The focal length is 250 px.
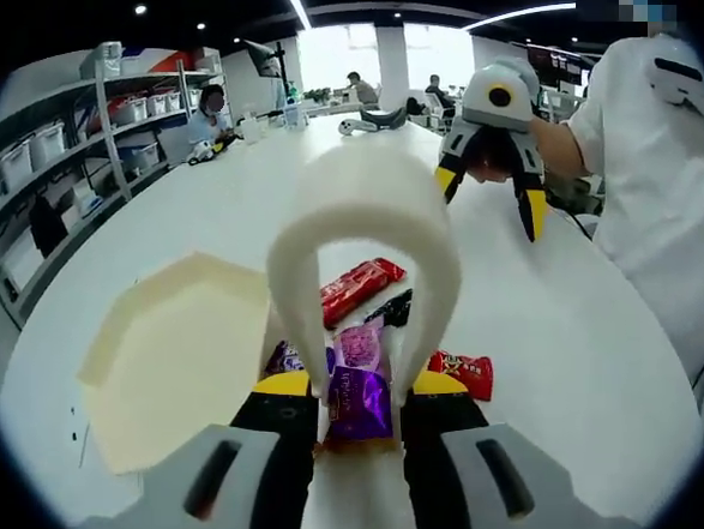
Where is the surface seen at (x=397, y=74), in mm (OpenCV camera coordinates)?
(926, -3937, 4136)

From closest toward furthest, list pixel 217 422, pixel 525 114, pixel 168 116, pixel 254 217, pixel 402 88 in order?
pixel 217 422 → pixel 525 114 → pixel 254 217 → pixel 168 116 → pixel 402 88

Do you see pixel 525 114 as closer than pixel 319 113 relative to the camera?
Yes

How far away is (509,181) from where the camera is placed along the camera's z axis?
0.364 metres

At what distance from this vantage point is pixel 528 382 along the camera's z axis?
0.121m

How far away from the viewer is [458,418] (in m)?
0.063

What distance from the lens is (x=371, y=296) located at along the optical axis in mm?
198

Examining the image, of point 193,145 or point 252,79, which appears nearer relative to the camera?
point 193,145

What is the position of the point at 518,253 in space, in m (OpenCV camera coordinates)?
(0.170, -0.010, 0.219)

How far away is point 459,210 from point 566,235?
0.151 m

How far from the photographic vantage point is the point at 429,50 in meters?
3.761

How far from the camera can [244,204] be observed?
0.389 meters

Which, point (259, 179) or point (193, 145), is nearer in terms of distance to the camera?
point (259, 179)

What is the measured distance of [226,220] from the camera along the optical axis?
352 millimetres

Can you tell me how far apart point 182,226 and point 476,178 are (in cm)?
45.5

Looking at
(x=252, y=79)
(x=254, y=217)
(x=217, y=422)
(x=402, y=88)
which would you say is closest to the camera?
(x=217, y=422)

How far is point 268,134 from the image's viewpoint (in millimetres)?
1104

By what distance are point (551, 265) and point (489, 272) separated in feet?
0.252

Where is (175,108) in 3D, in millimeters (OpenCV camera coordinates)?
(-2144, -1851, 2055)

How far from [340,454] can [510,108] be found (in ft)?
0.996

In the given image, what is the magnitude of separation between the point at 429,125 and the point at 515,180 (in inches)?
196.56

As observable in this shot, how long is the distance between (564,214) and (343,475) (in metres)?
0.401

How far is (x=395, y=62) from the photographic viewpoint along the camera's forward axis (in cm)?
398.6
